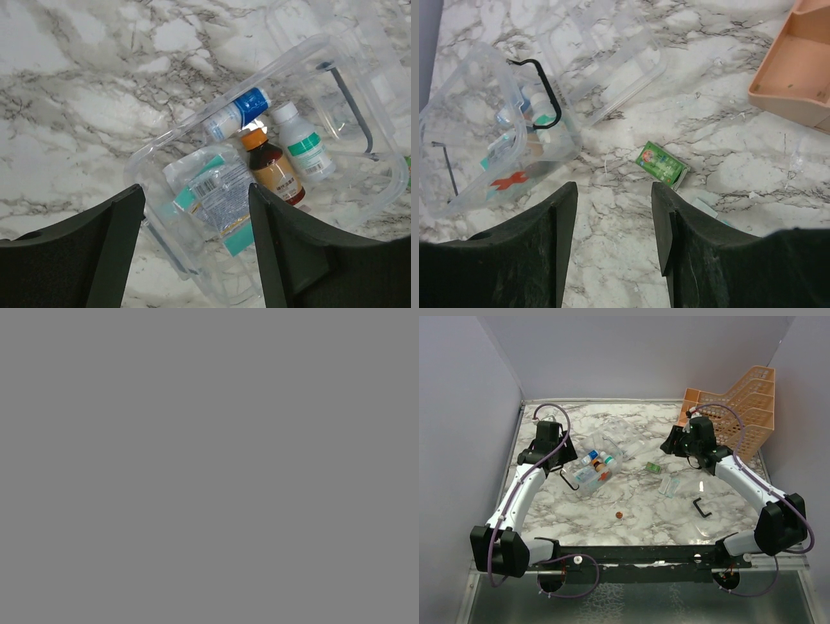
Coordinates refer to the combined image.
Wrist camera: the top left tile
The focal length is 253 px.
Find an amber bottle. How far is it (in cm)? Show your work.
Position in the image: (274, 171)
Edges: (255, 177), (287, 158)
Span in pixels = √((287 - 255)² + (177 - 158)²) = 37 px
Real span ≈ 4.4 cm
Distance = focal length · real span / span in pixels = 253 · 4.4 / 37 = 30.1 cm
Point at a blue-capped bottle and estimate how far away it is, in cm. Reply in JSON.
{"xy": [238, 114], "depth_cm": 28.9}
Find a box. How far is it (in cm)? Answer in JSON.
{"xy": [197, 257], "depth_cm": 33.5}
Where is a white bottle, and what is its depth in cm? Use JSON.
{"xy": [303, 142], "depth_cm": 29.2}
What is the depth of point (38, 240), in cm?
6.7
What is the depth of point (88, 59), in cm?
29.6
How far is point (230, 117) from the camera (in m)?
0.288
